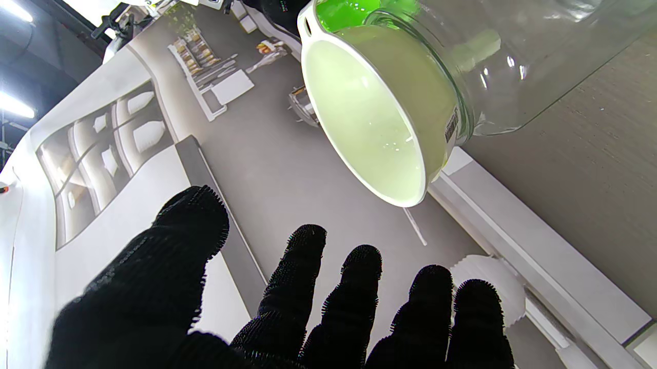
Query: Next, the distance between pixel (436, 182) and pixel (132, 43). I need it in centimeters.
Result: 94.3
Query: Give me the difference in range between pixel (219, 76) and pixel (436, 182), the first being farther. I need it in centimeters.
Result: 19.8
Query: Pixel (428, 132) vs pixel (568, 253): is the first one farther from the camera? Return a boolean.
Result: False
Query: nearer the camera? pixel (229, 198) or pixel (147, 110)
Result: pixel (229, 198)
